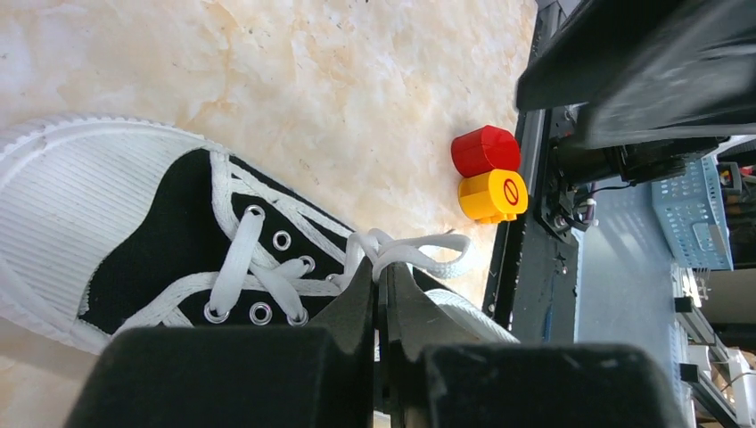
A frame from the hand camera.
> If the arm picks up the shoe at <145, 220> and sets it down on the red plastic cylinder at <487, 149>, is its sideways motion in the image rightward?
yes
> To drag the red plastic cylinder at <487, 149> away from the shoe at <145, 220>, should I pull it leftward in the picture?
no
